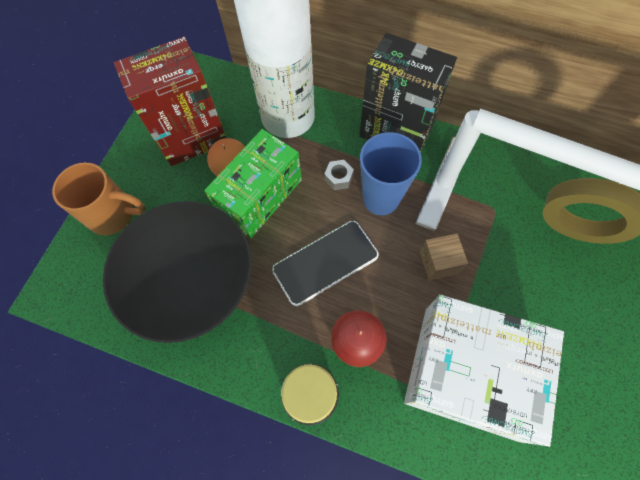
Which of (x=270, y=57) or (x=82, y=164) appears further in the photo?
(x=82, y=164)

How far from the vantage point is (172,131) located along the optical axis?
62.8 cm

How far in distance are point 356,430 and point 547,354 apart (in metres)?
0.24

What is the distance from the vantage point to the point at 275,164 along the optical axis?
0.60m

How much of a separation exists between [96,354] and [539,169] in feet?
4.83

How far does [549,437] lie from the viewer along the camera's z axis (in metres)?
0.47

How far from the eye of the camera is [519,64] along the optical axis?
2.544 feet

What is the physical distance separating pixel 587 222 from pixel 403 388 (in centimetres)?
33.2

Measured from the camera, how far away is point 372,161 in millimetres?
615

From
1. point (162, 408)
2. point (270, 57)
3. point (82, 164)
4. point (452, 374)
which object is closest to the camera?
point (452, 374)

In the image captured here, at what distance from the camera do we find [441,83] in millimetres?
549

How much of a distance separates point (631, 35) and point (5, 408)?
1.91 m

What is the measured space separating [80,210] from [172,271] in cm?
14.2

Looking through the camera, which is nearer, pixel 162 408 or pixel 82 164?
pixel 82 164

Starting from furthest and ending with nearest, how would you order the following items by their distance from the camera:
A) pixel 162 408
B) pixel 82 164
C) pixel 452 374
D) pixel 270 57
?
1. pixel 162 408
2. pixel 82 164
3. pixel 270 57
4. pixel 452 374

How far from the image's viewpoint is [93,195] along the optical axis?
0.66m

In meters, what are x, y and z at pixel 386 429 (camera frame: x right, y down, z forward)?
(0.083, 0.236, 0.550)

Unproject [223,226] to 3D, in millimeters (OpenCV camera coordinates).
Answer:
(-134, -19, 611)

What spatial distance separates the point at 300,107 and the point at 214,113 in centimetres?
12.5

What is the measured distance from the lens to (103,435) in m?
1.42

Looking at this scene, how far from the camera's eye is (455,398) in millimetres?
484

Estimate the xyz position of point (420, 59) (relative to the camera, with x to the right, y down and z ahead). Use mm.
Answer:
(128, -231, 564)

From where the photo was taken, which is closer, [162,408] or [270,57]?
[270,57]
